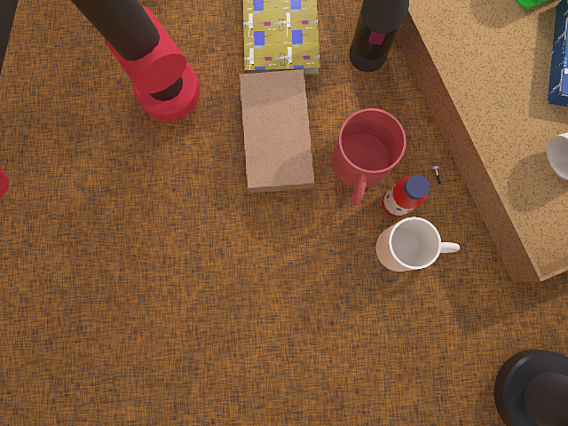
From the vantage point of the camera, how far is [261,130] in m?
0.69

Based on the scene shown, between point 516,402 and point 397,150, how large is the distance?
14.93 inches

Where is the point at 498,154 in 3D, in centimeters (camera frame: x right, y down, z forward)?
(33.1, -9.0, 71.5)

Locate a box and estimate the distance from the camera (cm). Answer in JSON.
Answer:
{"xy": [276, 131], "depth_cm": 68.8}

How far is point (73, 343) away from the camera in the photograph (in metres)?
0.67

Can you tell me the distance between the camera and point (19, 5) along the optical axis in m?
0.76

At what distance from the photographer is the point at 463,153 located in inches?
26.79

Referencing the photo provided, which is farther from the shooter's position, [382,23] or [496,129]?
[496,129]

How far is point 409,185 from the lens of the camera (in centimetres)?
59.0

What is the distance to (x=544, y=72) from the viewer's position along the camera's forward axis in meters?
0.74

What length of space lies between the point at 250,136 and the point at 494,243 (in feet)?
1.31

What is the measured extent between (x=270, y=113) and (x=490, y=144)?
1.131 feet

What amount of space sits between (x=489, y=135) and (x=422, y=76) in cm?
13.9

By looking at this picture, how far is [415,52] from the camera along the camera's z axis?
704mm

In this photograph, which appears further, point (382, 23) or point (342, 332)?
point (342, 332)

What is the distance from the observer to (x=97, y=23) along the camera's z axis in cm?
48.6

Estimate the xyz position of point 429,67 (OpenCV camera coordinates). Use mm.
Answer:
(214, -214, 679)
